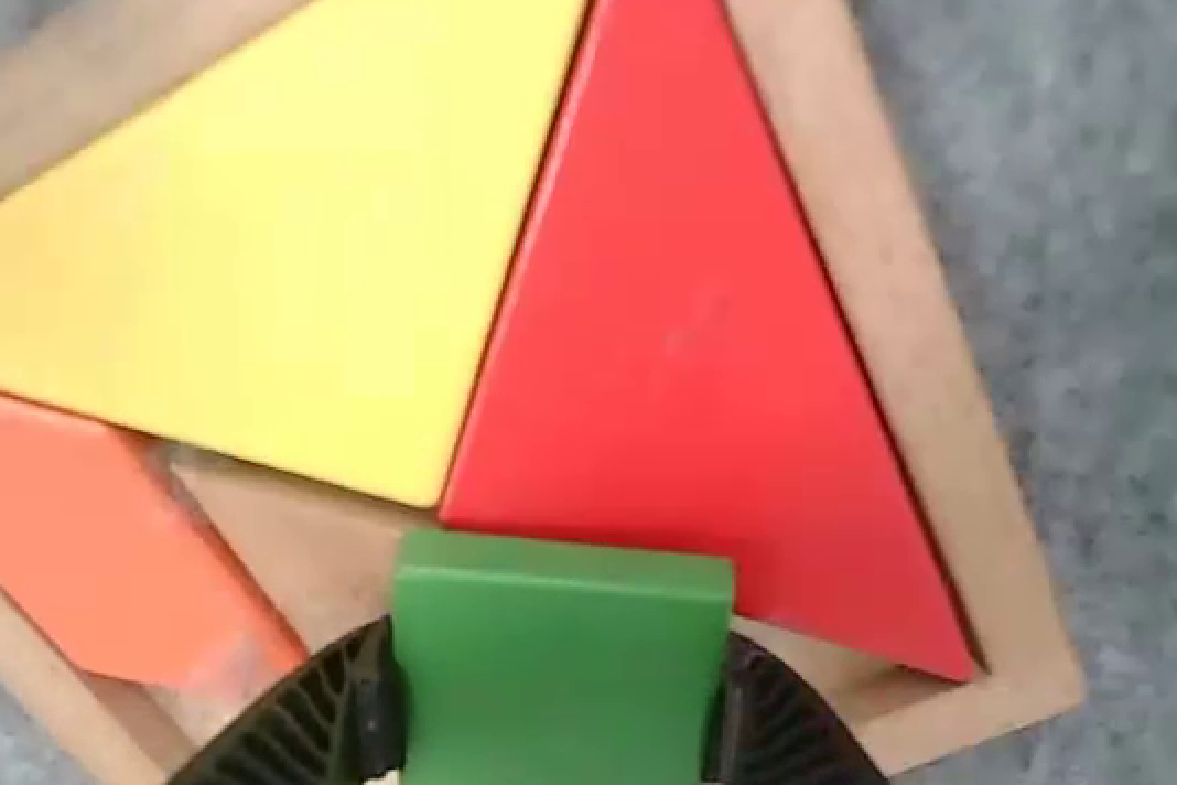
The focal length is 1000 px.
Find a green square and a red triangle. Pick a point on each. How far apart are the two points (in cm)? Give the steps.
Green square: pixel (567, 636), depth ~ 11.0 cm
Red triangle: pixel (697, 351), depth ~ 10.7 cm
Offset across the image ~ 3.4 cm
Depth offset = 11.0 - 10.7 = 0.3 cm
Distance = sqrt(offset across the image**2 + depth offset**2) = sqrt(3.4**2 + 0.3**2) = 3.4 cm
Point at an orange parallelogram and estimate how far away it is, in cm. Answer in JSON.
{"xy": [14, 525], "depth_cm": 12.1}
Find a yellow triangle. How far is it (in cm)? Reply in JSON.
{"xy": [276, 261], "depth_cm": 10.3}
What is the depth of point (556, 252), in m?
0.102
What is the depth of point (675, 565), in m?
0.111
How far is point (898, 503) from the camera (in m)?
0.115
